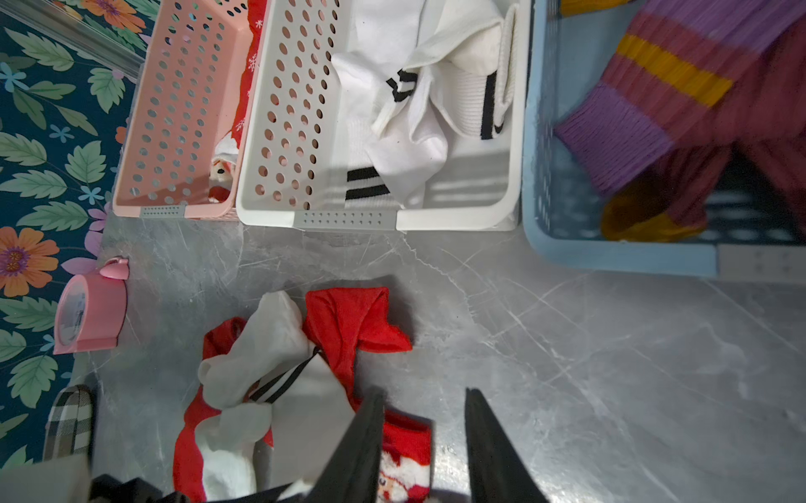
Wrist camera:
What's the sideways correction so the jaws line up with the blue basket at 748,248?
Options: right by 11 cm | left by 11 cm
right by 11 cm
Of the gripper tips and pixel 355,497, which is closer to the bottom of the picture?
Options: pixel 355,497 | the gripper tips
pixel 355,497
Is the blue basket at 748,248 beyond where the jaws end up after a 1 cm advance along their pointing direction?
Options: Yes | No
Yes
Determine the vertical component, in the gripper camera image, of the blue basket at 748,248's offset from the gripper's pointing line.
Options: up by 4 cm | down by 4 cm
up by 4 cm
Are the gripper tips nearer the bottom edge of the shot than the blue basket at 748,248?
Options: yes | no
yes
